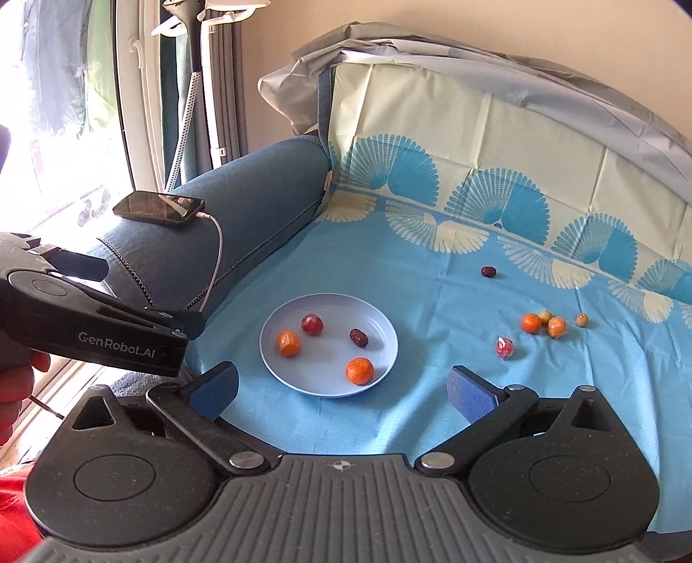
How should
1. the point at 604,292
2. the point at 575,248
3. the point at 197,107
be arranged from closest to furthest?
the point at 604,292 → the point at 575,248 → the point at 197,107

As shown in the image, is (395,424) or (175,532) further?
(395,424)

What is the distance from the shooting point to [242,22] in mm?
831

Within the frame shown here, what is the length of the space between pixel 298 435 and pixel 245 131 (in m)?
1.13

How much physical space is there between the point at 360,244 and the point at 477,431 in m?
0.65

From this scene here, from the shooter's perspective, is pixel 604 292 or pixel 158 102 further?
pixel 158 102

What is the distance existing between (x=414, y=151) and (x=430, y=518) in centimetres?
80.5

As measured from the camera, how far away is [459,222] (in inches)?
30.33

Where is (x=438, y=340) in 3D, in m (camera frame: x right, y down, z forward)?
(0.149, 0.079, 0.497)

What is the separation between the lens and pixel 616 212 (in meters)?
0.58

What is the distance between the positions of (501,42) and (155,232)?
0.94 metres

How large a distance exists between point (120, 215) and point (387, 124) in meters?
0.63

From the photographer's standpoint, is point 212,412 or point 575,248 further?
point 575,248

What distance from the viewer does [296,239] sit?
723 millimetres

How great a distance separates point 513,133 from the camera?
626mm

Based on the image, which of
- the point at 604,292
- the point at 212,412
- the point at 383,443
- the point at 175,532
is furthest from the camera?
the point at 604,292

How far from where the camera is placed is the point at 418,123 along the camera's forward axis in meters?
0.70

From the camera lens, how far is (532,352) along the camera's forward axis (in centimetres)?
47.3

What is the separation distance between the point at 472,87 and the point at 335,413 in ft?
2.44

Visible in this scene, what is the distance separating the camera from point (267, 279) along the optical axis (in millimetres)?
572

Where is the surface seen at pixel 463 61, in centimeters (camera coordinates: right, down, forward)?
(27.9, -53.6, 58.1)

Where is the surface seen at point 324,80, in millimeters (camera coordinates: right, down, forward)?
(-52, -559, 735)

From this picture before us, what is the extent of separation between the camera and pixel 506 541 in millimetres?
34
